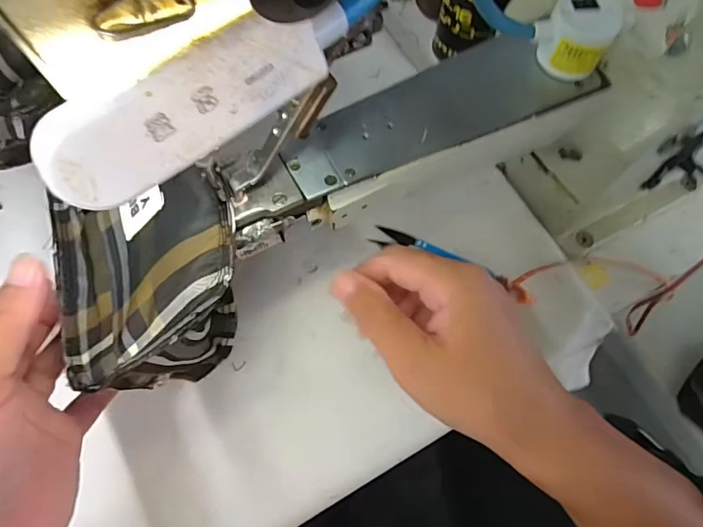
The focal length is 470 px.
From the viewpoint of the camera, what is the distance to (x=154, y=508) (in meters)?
0.307

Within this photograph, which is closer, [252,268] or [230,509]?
[230,509]

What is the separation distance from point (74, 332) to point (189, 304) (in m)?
0.100

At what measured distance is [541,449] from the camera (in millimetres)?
221

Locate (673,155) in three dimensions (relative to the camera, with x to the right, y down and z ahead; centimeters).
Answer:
(23.9, -8.0, 34.0)

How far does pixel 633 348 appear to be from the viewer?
576 millimetres

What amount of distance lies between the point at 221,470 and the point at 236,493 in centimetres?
1.8

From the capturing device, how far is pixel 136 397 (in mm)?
333

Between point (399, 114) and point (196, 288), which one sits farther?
point (399, 114)

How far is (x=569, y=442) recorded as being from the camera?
0.223 metres

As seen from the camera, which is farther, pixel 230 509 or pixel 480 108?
pixel 230 509

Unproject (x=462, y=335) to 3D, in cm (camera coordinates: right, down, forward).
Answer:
(5.3, 3.4, 22.2)

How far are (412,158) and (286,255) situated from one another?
0.149 metres

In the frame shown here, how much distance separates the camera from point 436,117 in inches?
10.15

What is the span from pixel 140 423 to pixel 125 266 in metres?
0.129

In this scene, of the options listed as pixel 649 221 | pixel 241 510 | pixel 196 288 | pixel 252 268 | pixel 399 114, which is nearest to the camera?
pixel 196 288

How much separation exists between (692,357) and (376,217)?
0.430 metres

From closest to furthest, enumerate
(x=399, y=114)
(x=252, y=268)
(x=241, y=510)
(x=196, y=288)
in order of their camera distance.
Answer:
(x=196, y=288), (x=399, y=114), (x=241, y=510), (x=252, y=268)

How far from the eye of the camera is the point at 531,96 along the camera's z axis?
269 mm

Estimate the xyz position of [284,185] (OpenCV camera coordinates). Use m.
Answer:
(-0.033, -0.039, 0.238)

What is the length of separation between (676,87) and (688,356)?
397mm

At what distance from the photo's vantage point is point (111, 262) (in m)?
0.268

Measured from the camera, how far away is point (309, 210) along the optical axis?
0.251 meters
